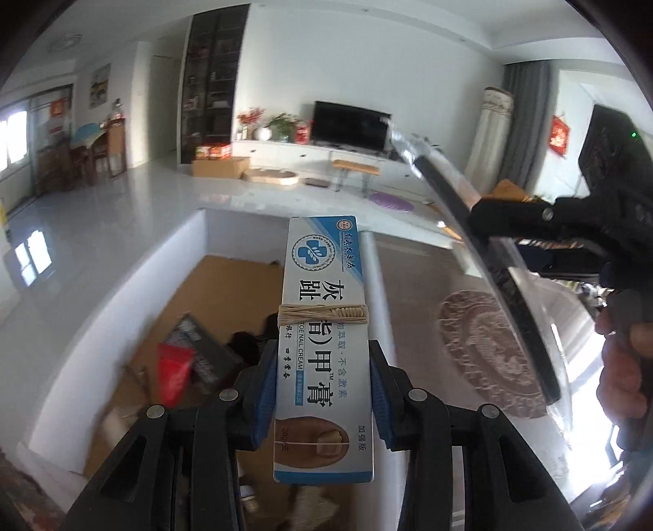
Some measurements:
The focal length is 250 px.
The image puts the spot at (158, 311) at a depth of 0.32 m.
The range offset of the spot at (260, 113) beyond the spot at (319, 412) is 2.37 m.
In this image, the depth of the spot at (359, 213) is roughly 2.10 m.
The distance from the spot at (260, 113) to the spot at (319, 412) is 3.23 m.
The depth of the spot at (493, 125) is 1.92 m.
The z-distance from the camera to the spot at (232, 294) is 0.39 m.
The depth of the spot at (397, 186) is 2.61 m.
